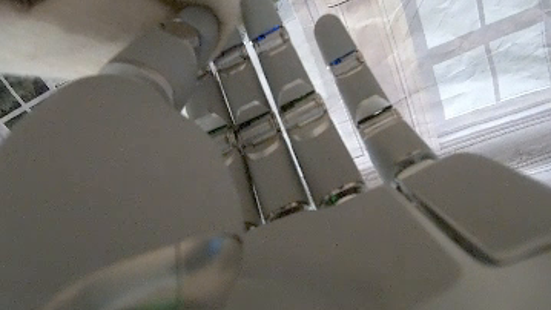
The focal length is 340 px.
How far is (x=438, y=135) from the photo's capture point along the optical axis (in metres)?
0.70

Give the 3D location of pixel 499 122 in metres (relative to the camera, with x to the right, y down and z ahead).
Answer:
(0.420, -0.059, 0.678)

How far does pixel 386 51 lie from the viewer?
0.62m

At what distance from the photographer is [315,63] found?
25.19 inches

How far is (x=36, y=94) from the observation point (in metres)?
0.71

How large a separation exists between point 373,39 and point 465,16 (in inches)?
5.79

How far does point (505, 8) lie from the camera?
0.58 m

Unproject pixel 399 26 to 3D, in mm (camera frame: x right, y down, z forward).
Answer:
(213, -205, 599)

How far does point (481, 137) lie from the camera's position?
2.296 feet

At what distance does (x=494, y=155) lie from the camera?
28.04 inches

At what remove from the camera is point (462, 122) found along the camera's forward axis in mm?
683

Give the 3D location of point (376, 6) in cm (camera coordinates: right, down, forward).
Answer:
(17.1, -23.3, 58.5)

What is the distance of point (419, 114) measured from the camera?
2.224ft
